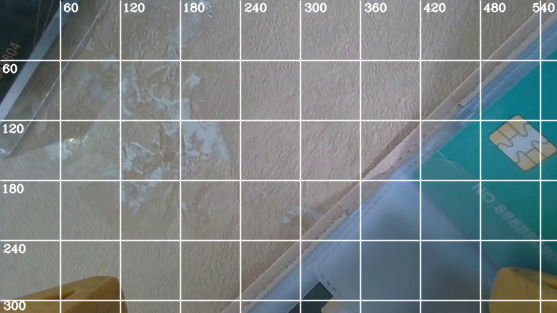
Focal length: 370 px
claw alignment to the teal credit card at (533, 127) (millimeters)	right 53, then up 40
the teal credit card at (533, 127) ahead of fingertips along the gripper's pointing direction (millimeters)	10
